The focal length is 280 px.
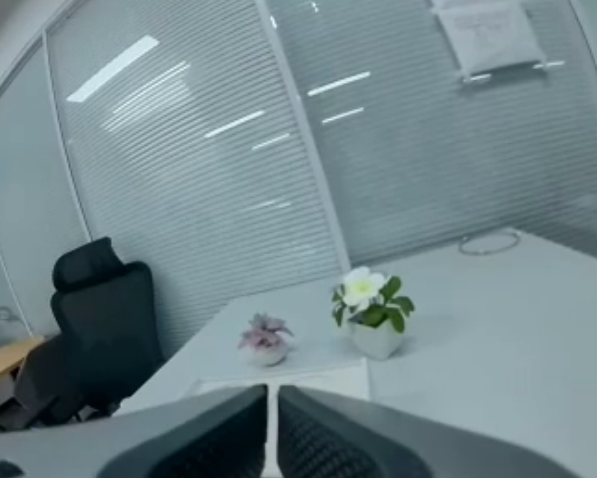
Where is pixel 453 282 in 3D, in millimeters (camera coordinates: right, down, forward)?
(354, 97, 595)

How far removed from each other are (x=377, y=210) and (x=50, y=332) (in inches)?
78.25

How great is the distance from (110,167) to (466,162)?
133.7 centimetres

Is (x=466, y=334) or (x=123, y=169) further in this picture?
(x=123, y=169)

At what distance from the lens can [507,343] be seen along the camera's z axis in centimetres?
34.6

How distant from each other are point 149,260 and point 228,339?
624mm

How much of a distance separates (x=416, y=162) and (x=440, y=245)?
0.277 metres

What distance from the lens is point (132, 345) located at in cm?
96.0

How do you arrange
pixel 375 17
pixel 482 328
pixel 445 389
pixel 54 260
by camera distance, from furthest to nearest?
pixel 54 260
pixel 375 17
pixel 482 328
pixel 445 389

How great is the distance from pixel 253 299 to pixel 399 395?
668 millimetres

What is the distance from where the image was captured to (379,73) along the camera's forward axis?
79.4cm

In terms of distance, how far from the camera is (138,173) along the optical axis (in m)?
1.000

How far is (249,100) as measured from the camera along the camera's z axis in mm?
873

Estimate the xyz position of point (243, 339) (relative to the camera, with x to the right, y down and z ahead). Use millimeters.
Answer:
(-101, 190, 497)

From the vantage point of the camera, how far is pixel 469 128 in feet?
2.538

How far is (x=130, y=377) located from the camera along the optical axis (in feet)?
3.106

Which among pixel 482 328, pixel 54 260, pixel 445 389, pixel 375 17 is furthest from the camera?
pixel 54 260

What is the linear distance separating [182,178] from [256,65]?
1.563ft

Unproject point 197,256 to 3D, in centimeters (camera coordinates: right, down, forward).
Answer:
(-38.4, 6.6, 101.9)

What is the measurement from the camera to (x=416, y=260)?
0.819 m

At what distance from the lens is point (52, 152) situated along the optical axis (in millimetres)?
1068

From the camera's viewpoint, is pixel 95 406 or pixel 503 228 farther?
pixel 95 406
